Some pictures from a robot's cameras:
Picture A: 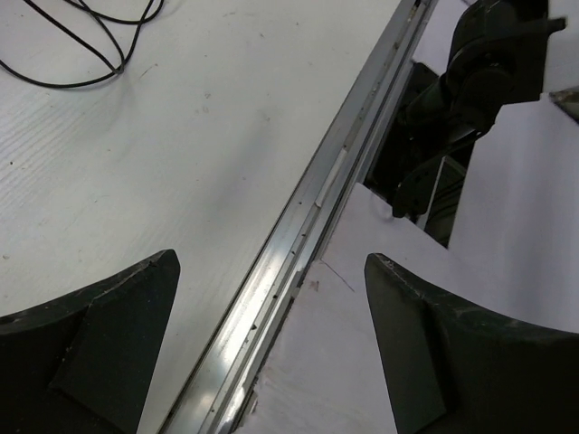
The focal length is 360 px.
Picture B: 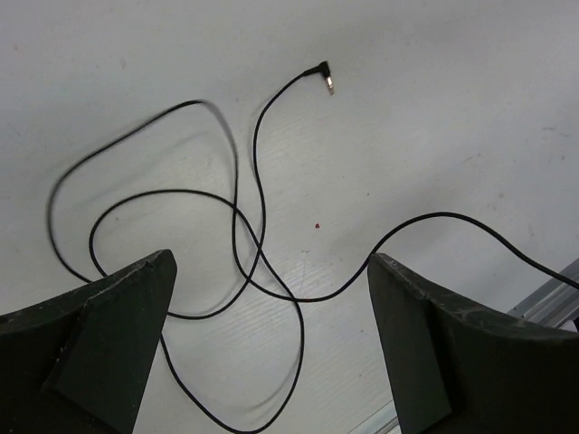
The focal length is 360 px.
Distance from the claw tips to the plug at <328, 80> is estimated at 21.9 cm.
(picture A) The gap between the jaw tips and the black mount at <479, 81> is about 23.4 cm.
